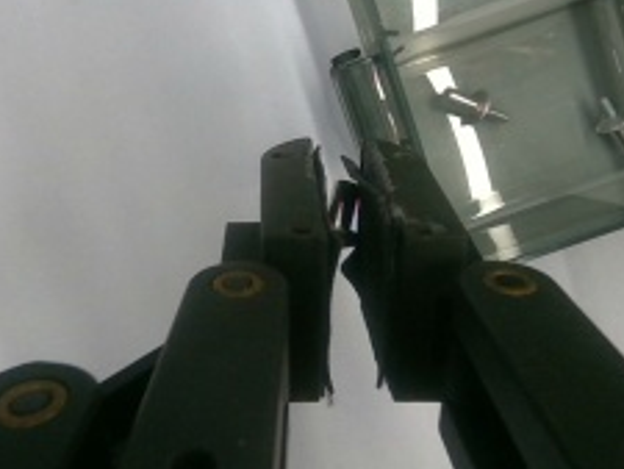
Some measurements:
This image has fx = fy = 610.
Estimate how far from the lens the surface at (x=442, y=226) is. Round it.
8 cm.
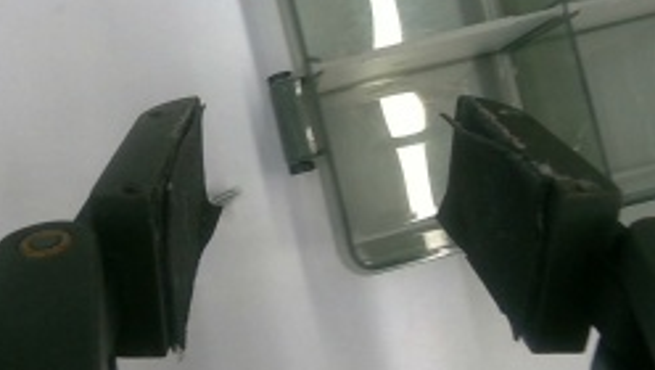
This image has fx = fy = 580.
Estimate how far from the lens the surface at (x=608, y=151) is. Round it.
18 cm.
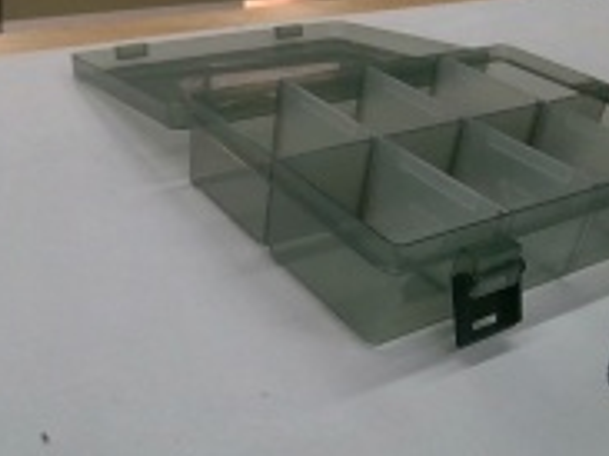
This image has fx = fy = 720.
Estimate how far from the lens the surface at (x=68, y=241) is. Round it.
28 cm.
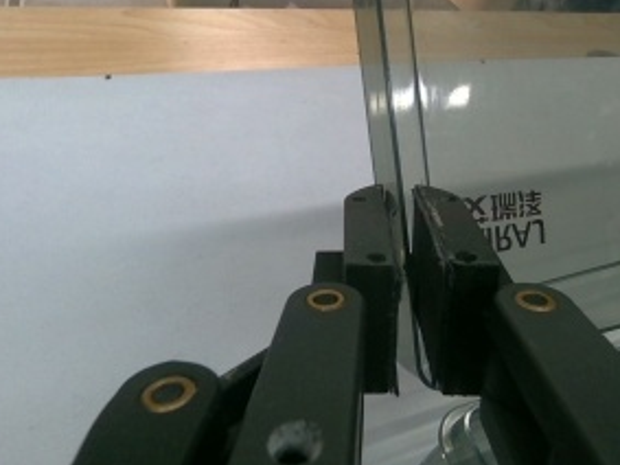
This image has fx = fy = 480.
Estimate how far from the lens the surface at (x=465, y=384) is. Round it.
8 cm.
